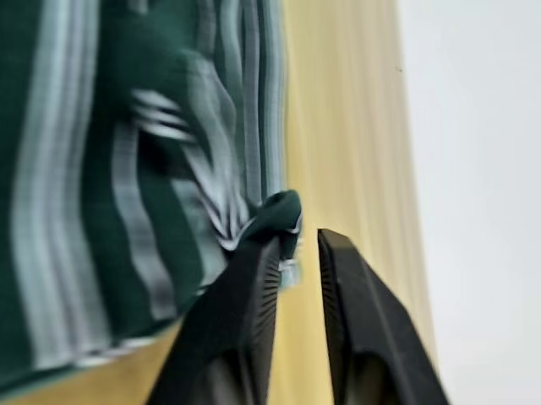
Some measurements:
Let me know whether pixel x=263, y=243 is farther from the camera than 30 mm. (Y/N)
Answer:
Y.
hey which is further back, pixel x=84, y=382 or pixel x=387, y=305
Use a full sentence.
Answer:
Seen from the camera, of pixel x=84, y=382 and pixel x=387, y=305 the further one is pixel x=84, y=382.
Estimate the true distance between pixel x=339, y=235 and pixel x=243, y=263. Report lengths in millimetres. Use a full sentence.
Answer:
Pixel x=339, y=235 and pixel x=243, y=263 sit about 33 mm from each other.
